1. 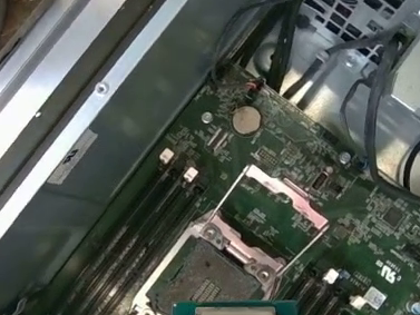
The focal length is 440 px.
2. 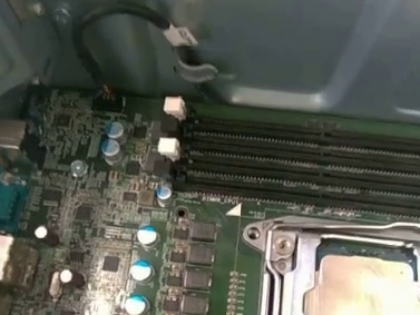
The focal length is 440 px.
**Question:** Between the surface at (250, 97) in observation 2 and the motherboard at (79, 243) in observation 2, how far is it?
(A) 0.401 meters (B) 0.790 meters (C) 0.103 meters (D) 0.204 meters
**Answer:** C

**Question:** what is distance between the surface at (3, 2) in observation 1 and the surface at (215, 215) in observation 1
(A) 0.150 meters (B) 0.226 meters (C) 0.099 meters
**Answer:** B

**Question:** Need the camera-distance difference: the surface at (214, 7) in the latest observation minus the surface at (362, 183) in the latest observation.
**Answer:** -0.033 meters

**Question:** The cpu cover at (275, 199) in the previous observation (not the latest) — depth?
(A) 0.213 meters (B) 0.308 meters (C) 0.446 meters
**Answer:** B

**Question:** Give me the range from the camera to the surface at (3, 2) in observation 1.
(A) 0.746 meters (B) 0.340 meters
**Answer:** B

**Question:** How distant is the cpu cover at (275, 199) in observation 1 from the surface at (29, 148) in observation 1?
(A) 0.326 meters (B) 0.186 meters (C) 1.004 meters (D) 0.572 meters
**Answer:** B

